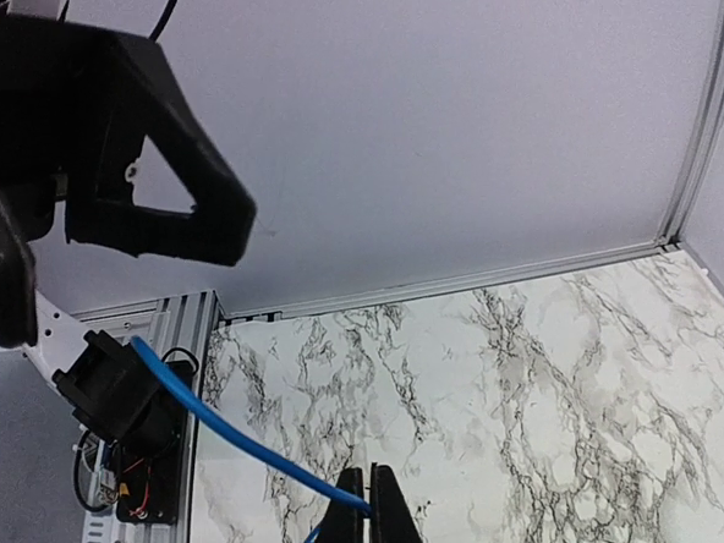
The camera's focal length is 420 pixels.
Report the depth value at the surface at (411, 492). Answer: It's roughly 13.5 inches from the lens.
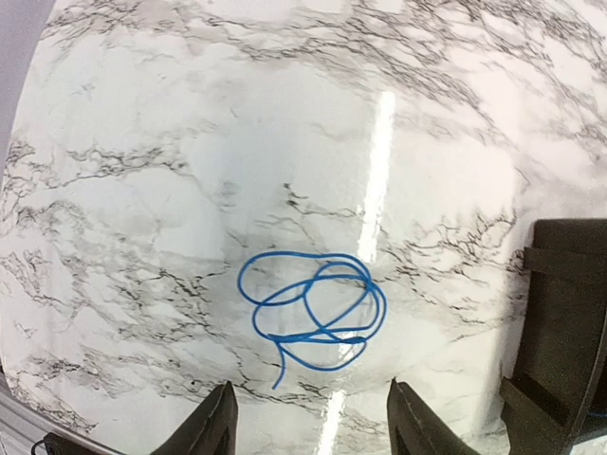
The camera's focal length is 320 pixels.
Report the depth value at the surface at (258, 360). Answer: It's roughly 7.2 inches from the lens.
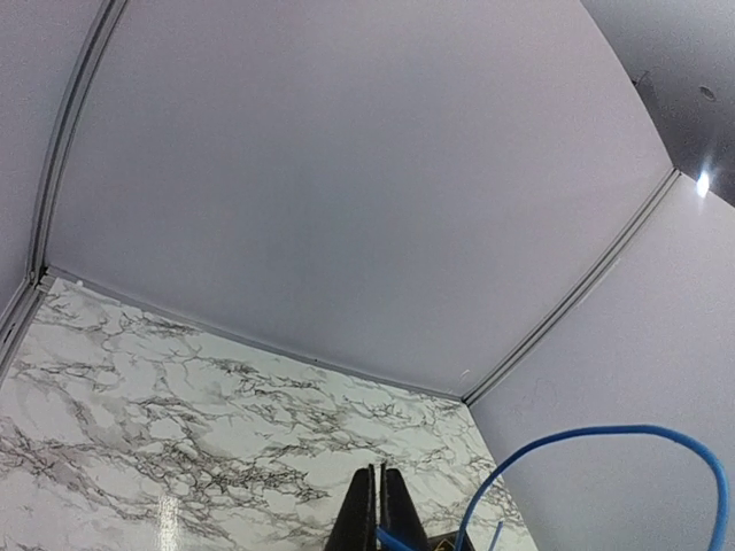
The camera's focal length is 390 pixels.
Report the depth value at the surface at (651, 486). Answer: It's roughly 25.4 inches from the lens.
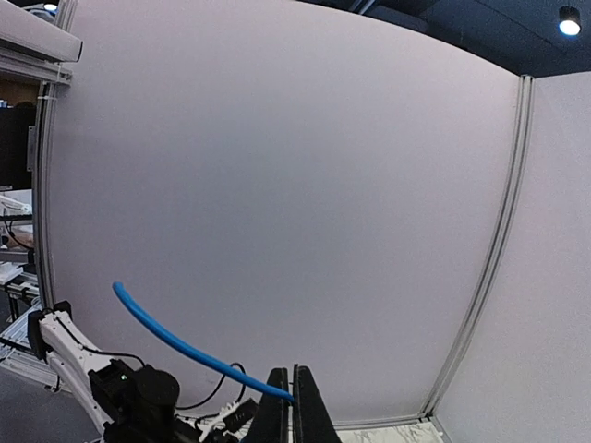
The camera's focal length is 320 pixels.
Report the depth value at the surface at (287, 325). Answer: It's roughly 25.9 inches from the lens.
